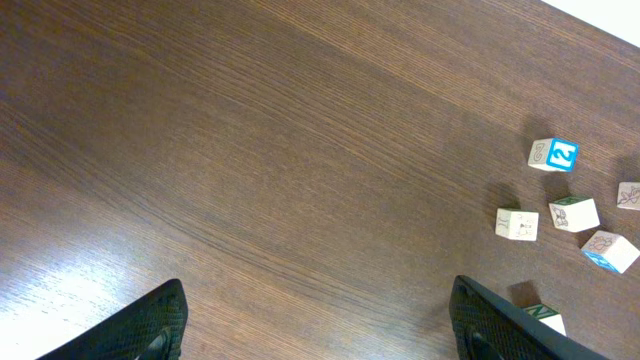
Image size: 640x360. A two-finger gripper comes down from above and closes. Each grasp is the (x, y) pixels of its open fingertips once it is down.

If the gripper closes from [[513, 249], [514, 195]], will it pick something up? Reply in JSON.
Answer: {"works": true}

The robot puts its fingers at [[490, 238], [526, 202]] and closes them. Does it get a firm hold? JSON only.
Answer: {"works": true}

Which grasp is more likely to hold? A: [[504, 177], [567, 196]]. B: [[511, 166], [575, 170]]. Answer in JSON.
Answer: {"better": "B", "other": "misses"}

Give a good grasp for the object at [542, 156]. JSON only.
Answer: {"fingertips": [[532, 185], [544, 124]]}

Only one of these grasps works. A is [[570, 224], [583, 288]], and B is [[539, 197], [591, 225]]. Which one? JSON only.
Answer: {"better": "B", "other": "finger_hits_object"}

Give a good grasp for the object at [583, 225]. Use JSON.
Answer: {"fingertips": [[544, 229], [585, 191]]}

